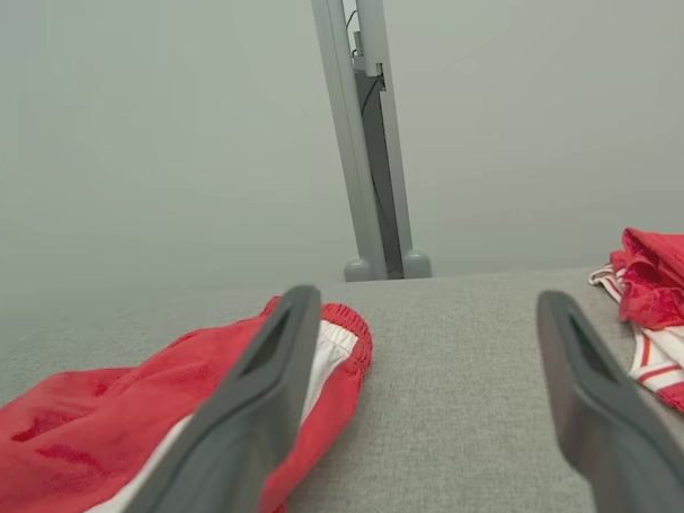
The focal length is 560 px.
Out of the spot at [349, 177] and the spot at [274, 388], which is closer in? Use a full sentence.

In the depth comparison of the spot at [349, 177] and the spot at [274, 388], the closer one is the spot at [274, 388].

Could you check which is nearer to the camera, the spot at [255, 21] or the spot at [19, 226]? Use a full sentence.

The spot at [255, 21] and the spot at [19, 226] differ in depth, and the closer of them is the spot at [255, 21].

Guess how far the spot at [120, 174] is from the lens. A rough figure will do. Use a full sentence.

The distance from the camera to the spot at [120, 174] comes out to 84 cm.

